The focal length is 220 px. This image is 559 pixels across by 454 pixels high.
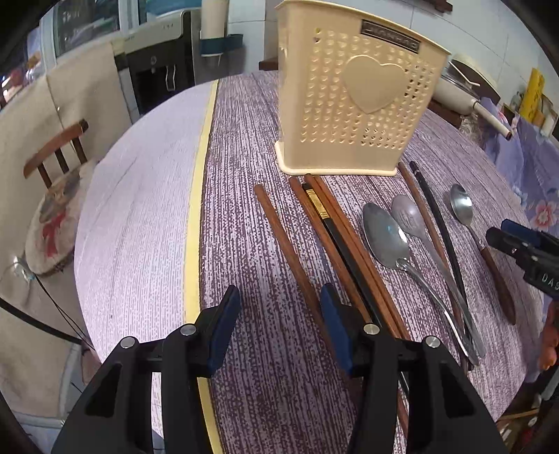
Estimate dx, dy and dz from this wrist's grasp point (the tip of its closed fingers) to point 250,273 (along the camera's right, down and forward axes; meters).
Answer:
(-0.019, -0.010, 0.006)

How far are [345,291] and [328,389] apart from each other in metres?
0.064

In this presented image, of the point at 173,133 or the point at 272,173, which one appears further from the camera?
the point at 173,133

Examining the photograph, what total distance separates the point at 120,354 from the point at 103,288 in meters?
0.103

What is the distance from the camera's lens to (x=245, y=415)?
0.085 metres

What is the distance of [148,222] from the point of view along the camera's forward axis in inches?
6.13

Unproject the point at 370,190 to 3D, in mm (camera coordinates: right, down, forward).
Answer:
(86, -42, 190)

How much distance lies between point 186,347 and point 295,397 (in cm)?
7.2

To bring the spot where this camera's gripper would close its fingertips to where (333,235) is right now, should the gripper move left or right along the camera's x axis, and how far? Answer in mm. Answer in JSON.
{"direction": "right", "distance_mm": 39}

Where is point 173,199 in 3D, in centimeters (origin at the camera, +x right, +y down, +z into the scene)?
(-9.4, -3.1, 17.1)

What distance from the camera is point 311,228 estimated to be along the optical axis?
0.526 feet

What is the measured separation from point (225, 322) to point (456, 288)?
178 mm

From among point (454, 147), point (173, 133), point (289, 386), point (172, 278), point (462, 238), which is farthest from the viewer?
point (454, 147)

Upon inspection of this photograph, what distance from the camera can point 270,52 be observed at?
647mm

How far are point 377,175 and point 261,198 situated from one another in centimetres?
12.6

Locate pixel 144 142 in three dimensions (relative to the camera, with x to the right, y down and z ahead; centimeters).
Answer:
(-18.5, -12.6, 23.0)

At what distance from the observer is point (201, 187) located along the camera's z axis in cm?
18.0

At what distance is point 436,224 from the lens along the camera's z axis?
0.564 feet

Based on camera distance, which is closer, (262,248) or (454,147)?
(262,248)

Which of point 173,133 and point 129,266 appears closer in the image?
point 129,266

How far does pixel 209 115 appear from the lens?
27.2 centimetres

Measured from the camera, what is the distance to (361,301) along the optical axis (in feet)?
0.411

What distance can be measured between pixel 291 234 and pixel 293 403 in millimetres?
113

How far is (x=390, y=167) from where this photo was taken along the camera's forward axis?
0.199 m

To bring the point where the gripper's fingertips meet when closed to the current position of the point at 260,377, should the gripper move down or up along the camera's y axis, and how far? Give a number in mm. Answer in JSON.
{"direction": "down", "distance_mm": 44}

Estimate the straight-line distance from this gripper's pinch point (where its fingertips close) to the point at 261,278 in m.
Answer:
0.014

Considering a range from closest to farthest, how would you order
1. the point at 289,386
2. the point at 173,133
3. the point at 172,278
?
the point at 289,386 → the point at 172,278 → the point at 173,133
